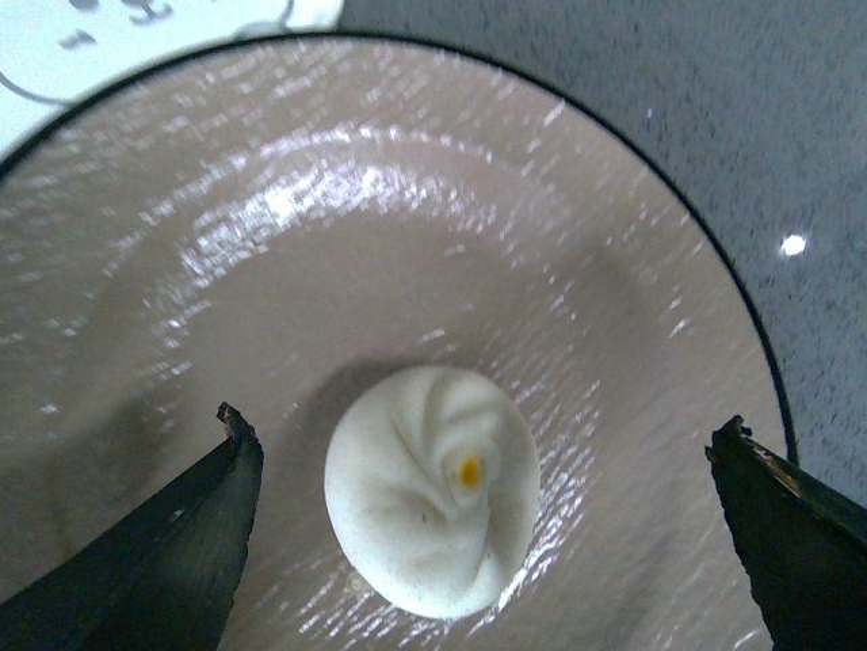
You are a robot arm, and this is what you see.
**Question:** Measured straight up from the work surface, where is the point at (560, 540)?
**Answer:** 2.7 cm.

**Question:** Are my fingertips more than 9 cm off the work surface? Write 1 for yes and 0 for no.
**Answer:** 0.

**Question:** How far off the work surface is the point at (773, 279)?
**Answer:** 0.0 cm.

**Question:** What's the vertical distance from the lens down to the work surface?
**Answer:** 16.8 cm.

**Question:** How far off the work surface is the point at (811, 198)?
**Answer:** 0.0 cm.

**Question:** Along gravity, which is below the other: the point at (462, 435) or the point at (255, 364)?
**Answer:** The point at (255, 364).

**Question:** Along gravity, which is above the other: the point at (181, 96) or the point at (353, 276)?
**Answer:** The point at (181, 96).

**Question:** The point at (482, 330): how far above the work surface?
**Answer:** 2.4 cm.

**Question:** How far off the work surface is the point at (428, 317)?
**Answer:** 2.4 cm.

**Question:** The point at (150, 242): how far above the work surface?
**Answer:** 3.5 cm.

